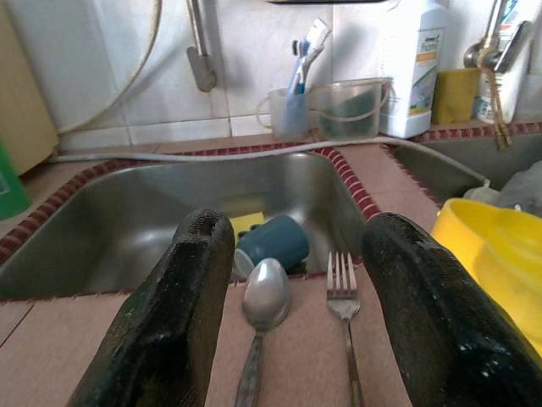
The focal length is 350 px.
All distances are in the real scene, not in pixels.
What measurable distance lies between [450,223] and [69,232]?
0.481 meters

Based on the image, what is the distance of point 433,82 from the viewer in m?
0.545

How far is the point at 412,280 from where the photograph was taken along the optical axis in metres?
0.072

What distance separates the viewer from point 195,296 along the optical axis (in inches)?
2.48

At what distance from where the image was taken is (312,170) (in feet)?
1.864

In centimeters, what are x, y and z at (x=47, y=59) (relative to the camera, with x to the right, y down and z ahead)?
(-37.7, -23.9, 56.9)

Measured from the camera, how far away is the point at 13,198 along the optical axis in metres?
0.425

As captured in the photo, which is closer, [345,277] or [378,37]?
[345,277]

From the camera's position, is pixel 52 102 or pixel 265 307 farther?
pixel 52 102

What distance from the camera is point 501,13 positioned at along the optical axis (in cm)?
54.4

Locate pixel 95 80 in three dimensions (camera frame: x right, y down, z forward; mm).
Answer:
(-306, -211, 588)

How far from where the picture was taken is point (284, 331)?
24.1 centimetres

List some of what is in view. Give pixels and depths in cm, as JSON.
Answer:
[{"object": "spoon", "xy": [264, 298], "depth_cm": 25.0}, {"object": "blue cup", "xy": [273, 244], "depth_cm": 49.6}, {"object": "fork", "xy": [343, 286], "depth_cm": 27.0}]

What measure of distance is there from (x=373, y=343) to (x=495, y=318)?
0.184m

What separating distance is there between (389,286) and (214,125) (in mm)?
594

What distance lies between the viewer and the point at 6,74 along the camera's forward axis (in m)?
0.489

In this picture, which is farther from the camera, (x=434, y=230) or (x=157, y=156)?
(x=157, y=156)

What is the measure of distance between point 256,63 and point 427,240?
0.573 meters
